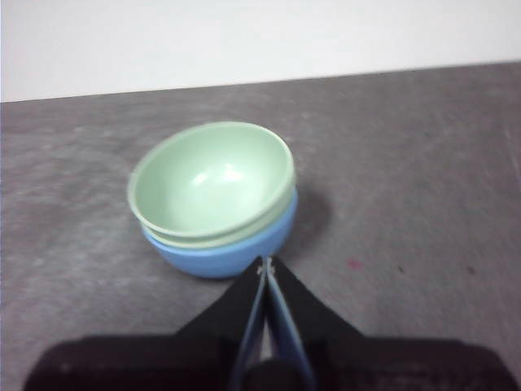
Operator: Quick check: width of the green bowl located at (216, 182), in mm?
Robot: Approximately 131 millimetres.
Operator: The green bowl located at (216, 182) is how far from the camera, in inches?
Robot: It's roughly 15.1 inches from the lens.
